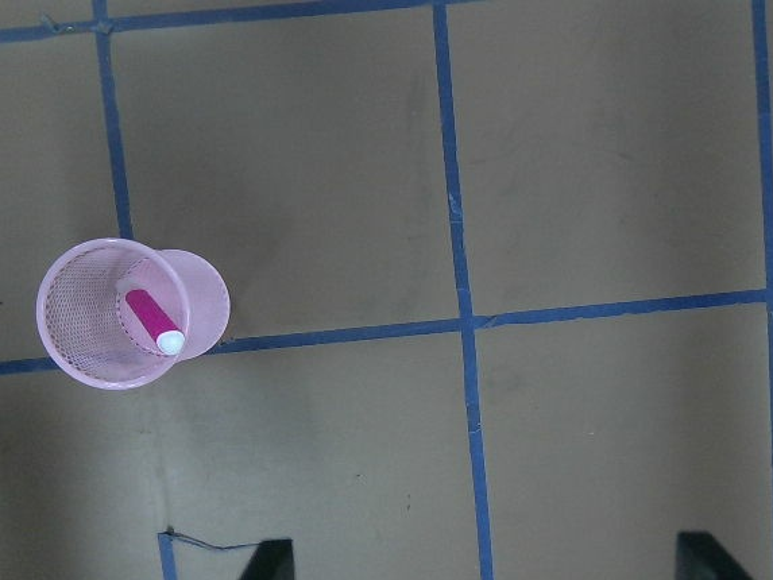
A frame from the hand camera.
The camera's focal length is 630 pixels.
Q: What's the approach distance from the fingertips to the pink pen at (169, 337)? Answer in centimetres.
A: 20.2 cm along the approach axis.
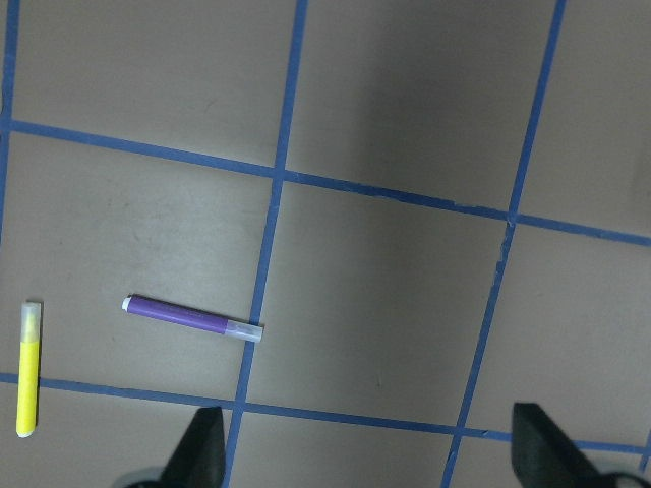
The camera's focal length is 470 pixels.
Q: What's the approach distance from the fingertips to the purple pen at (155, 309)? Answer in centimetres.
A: 28.7 cm along the approach axis.
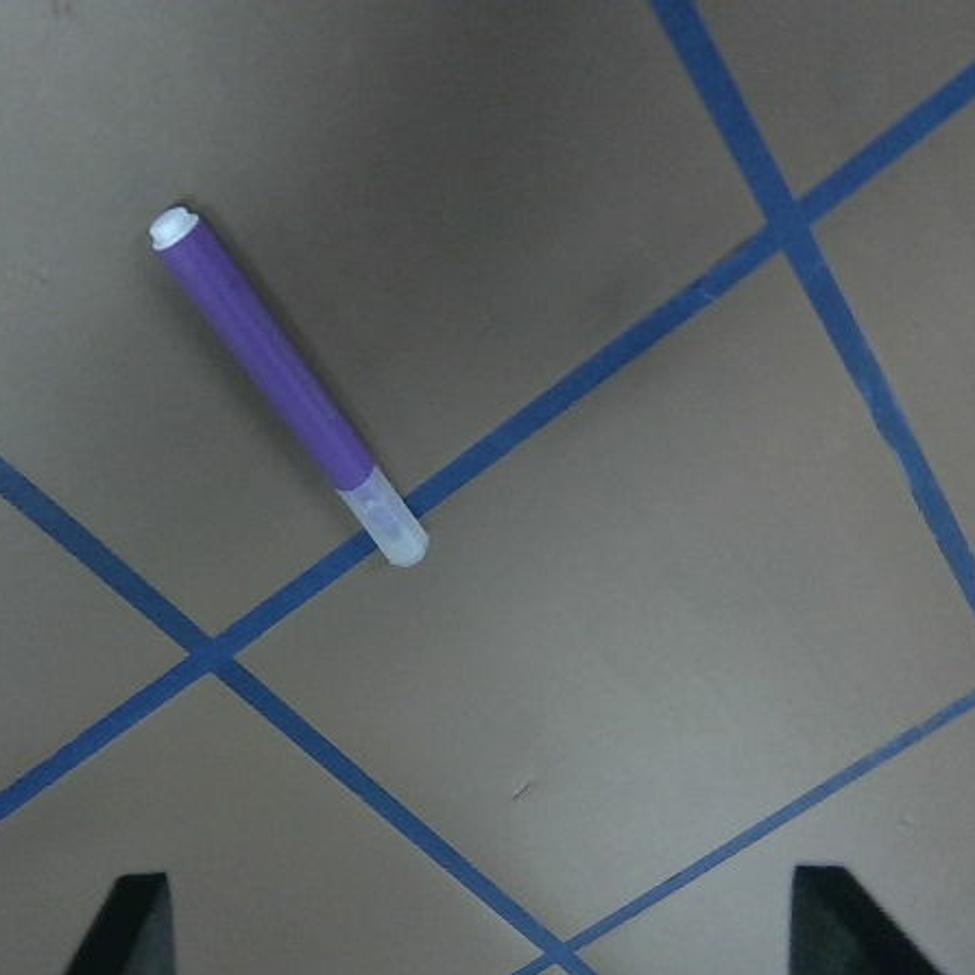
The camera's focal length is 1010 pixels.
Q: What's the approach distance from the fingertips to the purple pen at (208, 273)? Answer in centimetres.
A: 13.6 cm along the approach axis.
